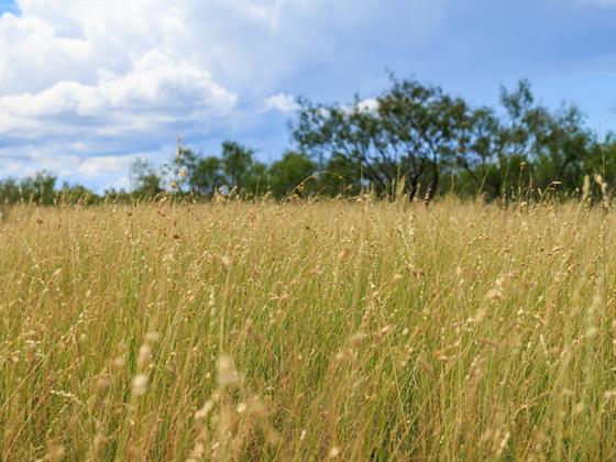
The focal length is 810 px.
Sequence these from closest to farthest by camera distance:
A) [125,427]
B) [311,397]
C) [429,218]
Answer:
[125,427] < [311,397] < [429,218]

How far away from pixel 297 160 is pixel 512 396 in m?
41.5

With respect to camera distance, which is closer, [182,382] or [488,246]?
[182,382]

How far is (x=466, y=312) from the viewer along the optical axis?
387cm

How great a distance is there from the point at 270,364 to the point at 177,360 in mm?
641

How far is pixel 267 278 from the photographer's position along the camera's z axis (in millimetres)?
4730

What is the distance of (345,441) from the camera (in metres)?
3.12

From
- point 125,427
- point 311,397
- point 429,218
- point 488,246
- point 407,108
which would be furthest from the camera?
point 407,108

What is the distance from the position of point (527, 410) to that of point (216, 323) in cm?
177

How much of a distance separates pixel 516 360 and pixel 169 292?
2.02 metres

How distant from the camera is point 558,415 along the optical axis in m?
2.53

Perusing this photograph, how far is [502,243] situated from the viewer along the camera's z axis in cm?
523

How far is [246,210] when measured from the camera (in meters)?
6.94

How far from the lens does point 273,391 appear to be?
3653mm

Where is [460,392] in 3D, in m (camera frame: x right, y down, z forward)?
(0.56, 0.59, 2.95)

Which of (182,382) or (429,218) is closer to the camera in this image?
(182,382)

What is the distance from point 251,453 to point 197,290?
49.8 inches

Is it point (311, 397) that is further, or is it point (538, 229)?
point (538, 229)

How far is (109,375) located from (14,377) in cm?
88

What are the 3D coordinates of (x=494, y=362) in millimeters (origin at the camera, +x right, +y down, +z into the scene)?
(796, 561, 3436)

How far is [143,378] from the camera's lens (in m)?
1.93

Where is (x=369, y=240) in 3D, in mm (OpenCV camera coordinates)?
(392, 59, 5164)

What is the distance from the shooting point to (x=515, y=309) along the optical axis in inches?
161
